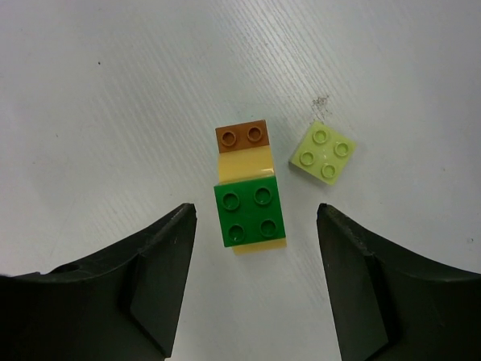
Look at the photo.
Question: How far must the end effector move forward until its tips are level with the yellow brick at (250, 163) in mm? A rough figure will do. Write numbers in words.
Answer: Thirty-six millimetres

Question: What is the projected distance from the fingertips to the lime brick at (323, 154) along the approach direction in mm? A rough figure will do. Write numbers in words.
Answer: Fifty-six millimetres

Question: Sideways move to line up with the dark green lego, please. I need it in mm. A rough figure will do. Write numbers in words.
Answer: Left by four millimetres

